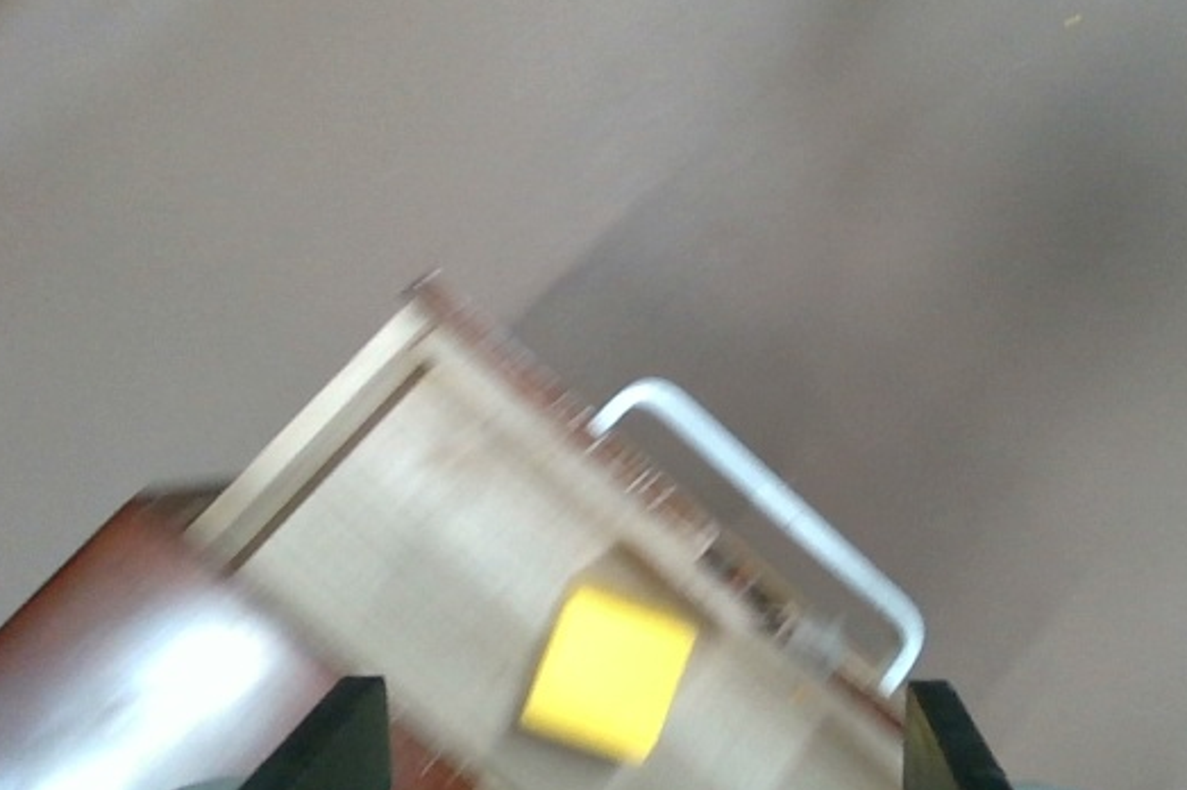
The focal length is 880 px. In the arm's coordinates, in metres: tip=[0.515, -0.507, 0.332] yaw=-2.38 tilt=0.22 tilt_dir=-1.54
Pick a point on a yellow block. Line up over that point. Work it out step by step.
Yellow block: at (616, 657)
Going straight down, the gripper lands at: (610, 595)
Gap right in the image ≈ 0.002 m
Gap up in the image ≈ -0.021 m
Image right, in the arm's axes = (cos(yaw), sin(yaw)) = (cos(-2.38), sin(-2.38)) = (-0.724, -0.690)
Image up, in the arm's axes = (-sin(yaw), cos(yaw)) = (0.690, -0.724)
Move = gap right × image right + gap up × image up = 0.002 × (-0.724, -0.690) + (-0.021) × (0.690, -0.724) = (-0.016, 0.014) m
Target = tip + move = (0.515, -0.507) + (-0.016, 0.014) = (0.499, -0.493) m
Length of the move = √((-0.016)² + 0.014²) = 0.021 m
Lined up before the move (within 0.02 m)? 0.021 ≥ 0.02, so no
